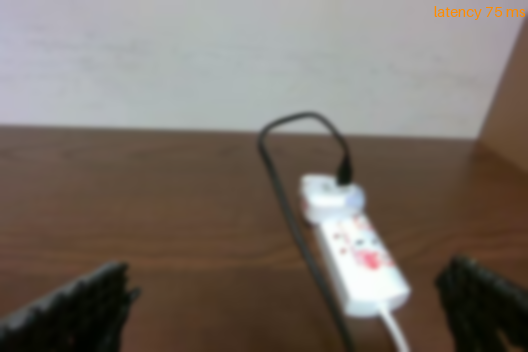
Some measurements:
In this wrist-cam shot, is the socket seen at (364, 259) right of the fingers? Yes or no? Yes.
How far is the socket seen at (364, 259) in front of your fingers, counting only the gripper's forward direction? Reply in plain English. The socket seen at (364, 259) is 175 millimeters ahead.
